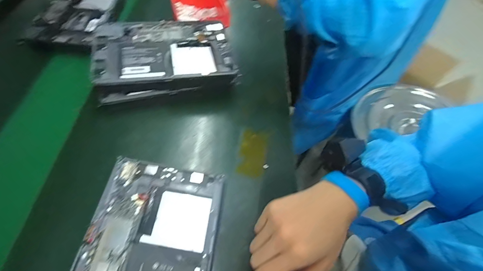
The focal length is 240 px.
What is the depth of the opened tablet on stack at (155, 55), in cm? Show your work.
Opposite edges: (91, 58), (232, 53)
Actual span ≈ 27.3 cm
Span in pixels = √((232 - 91)² + (58 - 53)²) = 141 px
Depth = focal length · actual span / span in pixels = 240 · 27.3 / 141 = 46.5 cm
